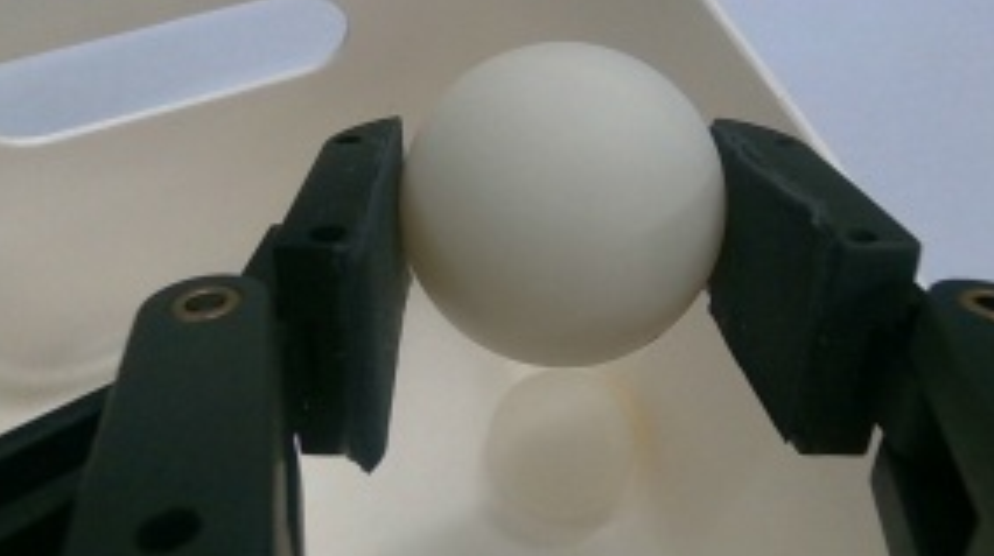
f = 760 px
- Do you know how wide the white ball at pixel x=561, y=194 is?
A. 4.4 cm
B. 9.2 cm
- A
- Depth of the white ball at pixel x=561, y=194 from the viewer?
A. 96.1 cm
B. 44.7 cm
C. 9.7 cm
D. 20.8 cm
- C
